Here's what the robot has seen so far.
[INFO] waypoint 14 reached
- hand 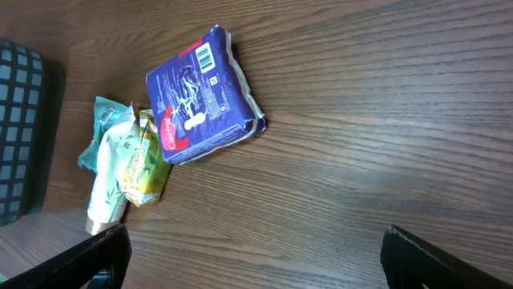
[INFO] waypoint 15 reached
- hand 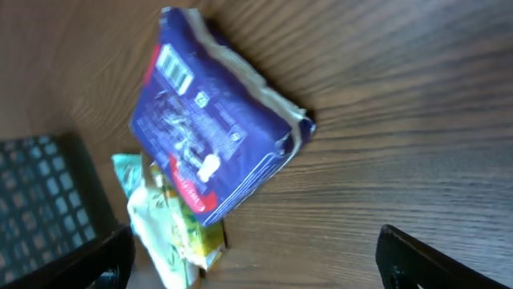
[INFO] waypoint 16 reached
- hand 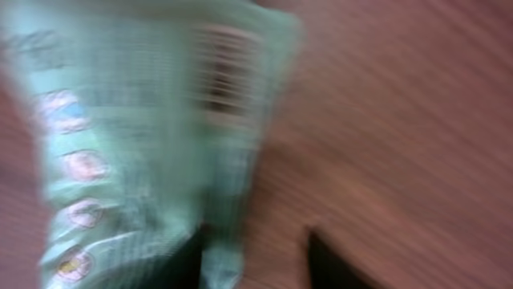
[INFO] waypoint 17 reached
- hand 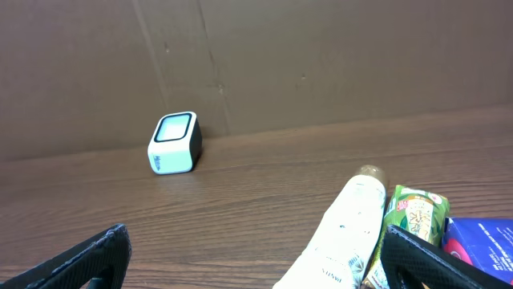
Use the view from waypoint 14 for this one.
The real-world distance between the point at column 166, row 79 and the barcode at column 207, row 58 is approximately 6.1cm.
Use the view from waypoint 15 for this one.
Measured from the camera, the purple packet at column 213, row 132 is 17.6cm away.
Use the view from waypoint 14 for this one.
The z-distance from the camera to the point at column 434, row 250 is 7.2cm.
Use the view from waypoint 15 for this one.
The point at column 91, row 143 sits 46.8cm from the camera.
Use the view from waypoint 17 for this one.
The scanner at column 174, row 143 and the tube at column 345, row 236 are 36.6cm apart.
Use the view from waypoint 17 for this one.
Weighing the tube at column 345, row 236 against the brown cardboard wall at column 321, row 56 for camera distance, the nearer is the tube.
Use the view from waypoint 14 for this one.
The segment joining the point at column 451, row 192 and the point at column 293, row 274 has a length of 17.8cm.
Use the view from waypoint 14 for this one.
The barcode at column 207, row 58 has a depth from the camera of 29.2cm.
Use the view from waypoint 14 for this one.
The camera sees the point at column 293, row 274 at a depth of 29.0cm.
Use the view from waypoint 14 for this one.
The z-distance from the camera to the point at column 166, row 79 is 31.6cm.
